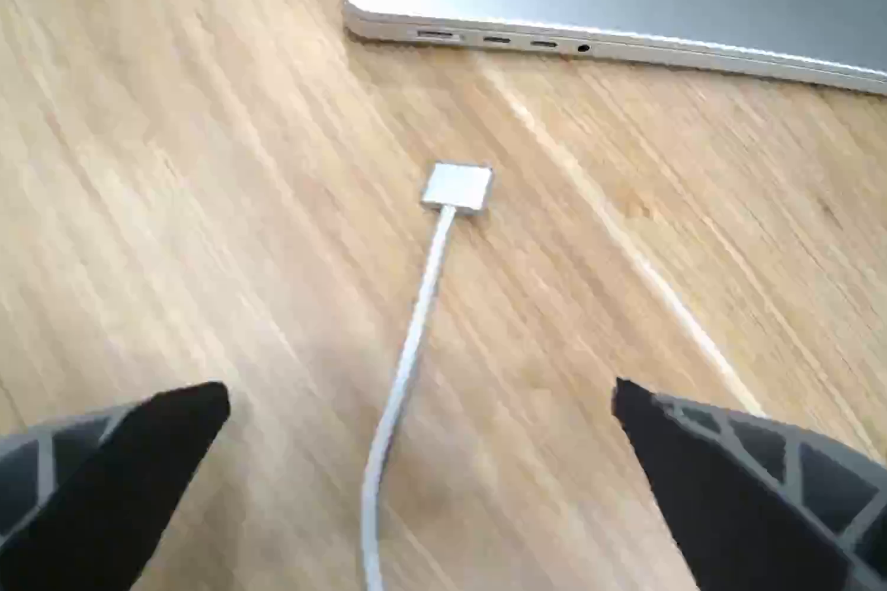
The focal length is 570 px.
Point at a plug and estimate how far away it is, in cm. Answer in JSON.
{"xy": [460, 185], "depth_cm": 15.8}
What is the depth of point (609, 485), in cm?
14.4
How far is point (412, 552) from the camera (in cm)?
13.3
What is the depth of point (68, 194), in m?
0.15
